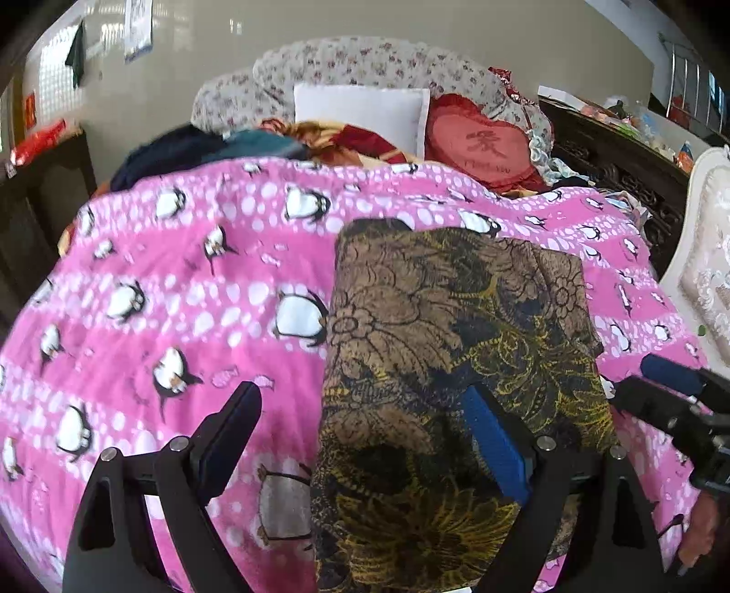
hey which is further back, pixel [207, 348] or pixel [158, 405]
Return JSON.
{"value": "pixel [207, 348]"}

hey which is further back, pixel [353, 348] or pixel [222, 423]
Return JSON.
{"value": "pixel [353, 348]"}

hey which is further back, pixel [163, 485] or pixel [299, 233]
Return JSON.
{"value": "pixel [299, 233]"}

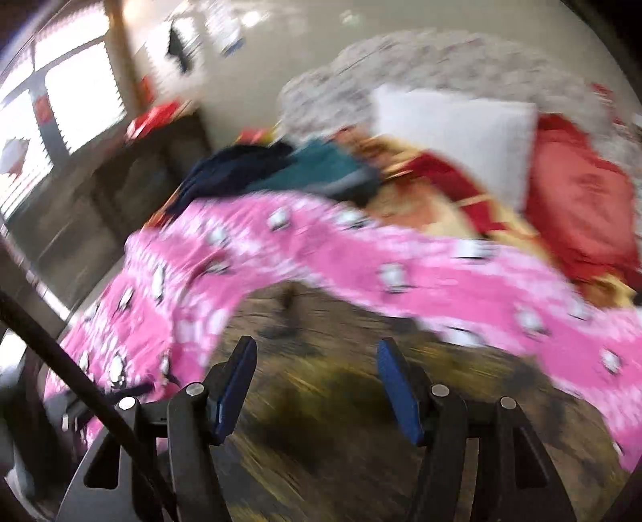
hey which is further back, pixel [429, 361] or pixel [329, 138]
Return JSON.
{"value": "pixel [329, 138]"}

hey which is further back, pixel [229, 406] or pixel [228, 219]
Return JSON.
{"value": "pixel [228, 219]"}

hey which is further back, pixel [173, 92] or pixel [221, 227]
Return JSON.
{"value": "pixel [173, 92]"}

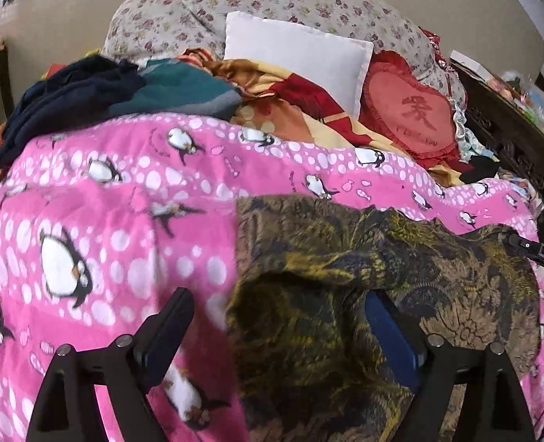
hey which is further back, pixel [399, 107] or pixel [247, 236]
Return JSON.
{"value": "pixel [399, 107]"}

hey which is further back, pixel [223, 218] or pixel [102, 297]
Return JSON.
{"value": "pixel [223, 218]"}

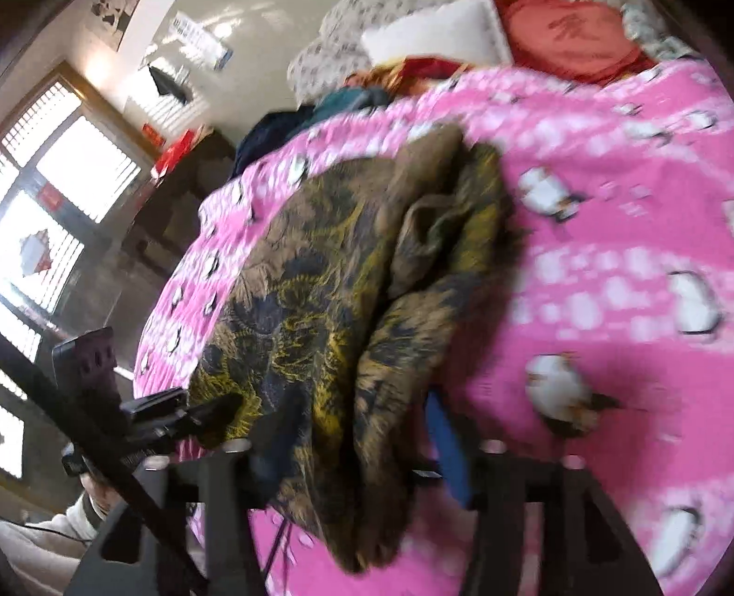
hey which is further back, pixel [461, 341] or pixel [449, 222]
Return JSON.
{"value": "pixel [461, 341]"}

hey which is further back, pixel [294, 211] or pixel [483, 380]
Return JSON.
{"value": "pixel [294, 211]"}

